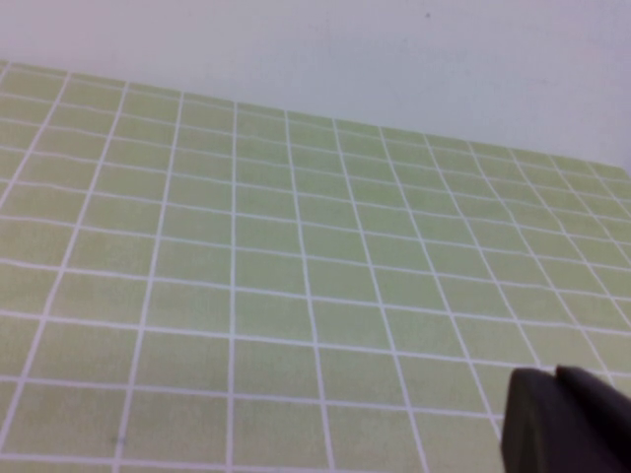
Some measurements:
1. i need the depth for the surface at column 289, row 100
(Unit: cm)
59.6 centimeters
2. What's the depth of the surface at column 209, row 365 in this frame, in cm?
32.9 centimeters
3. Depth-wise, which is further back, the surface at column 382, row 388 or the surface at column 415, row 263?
the surface at column 415, row 263
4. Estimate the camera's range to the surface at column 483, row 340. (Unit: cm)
40.9 centimeters
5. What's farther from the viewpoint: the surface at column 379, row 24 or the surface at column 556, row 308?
the surface at column 379, row 24
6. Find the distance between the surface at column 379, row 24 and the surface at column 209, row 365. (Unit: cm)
37.6 centimeters
